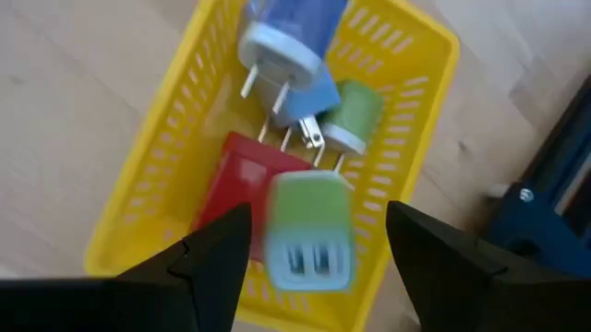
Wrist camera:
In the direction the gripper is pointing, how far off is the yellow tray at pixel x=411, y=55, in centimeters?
around 7.0cm
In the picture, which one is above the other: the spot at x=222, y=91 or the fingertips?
the spot at x=222, y=91
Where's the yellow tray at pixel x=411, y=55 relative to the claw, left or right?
right
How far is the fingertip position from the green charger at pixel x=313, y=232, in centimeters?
around 0.8cm
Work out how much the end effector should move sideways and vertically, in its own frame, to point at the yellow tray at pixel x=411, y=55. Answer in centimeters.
5.1cm to the right; 5.4cm up
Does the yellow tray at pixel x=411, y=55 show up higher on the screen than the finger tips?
yes
